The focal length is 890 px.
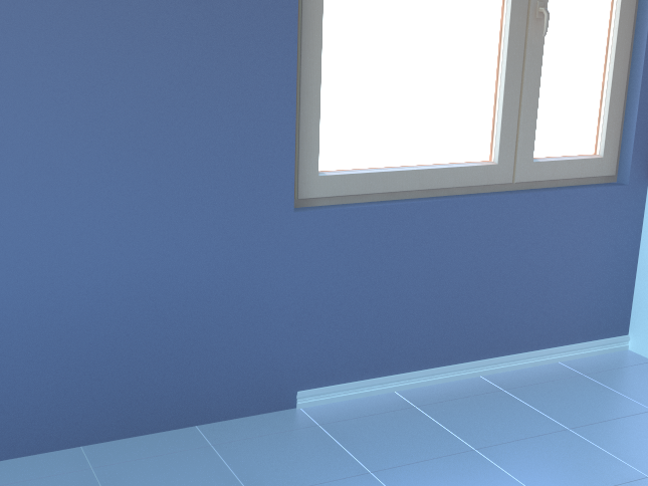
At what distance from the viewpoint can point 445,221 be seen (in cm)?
326

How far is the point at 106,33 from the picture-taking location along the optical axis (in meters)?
2.55

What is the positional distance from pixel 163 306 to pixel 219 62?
787mm

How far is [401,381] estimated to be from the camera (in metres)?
3.33

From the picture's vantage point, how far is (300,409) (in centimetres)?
315

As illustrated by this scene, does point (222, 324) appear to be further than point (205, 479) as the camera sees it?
Yes

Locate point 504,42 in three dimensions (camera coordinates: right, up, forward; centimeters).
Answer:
(65, 72, 326)

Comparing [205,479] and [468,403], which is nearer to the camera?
[205,479]

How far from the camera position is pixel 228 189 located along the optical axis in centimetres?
284

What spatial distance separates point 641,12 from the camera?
350cm

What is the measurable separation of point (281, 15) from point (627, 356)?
6.78ft

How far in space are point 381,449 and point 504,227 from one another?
40.0 inches

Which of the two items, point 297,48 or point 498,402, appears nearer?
point 297,48

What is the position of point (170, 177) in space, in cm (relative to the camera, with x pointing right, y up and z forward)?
(-48, 20, 274)

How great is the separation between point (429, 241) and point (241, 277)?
735 millimetres

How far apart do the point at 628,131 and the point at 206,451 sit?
208 cm

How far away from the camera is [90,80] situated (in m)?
2.56

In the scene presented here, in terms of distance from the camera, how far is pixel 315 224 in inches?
119

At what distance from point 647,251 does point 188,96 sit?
2.05 meters

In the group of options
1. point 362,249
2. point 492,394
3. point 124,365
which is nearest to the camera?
point 124,365

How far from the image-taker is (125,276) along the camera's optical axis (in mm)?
2745

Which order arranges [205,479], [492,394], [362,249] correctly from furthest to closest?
[492,394]
[362,249]
[205,479]

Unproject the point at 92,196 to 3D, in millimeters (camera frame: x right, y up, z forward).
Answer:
(-692, 140, 2639)
